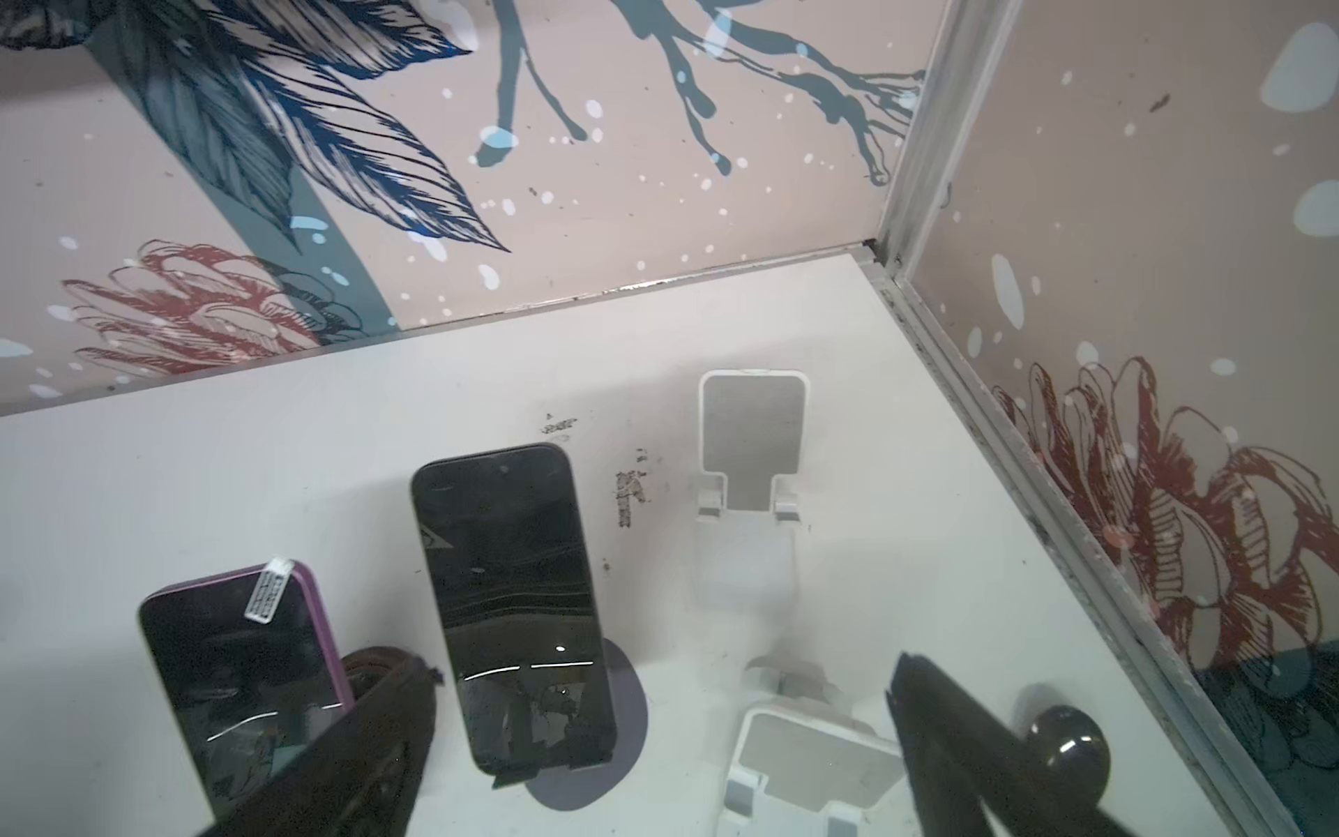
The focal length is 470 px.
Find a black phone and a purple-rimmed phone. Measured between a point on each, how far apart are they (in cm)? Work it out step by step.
Black phone: pixel (495, 503), depth: about 20.8 cm
Purple-rimmed phone: pixel (253, 681), depth: about 22.0 cm
Difference in the image plane: about 14.3 cm
Depth difference = 22.0 - 20.8 = 1.2 cm
Straight-line distance = sqrt(difference in the image plane^2 + depth difference^2) = sqrt(14.3^2 + 1.2^2) = 14.4 cm
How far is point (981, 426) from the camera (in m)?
0.412
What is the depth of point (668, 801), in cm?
26.6
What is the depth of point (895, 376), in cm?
42.2
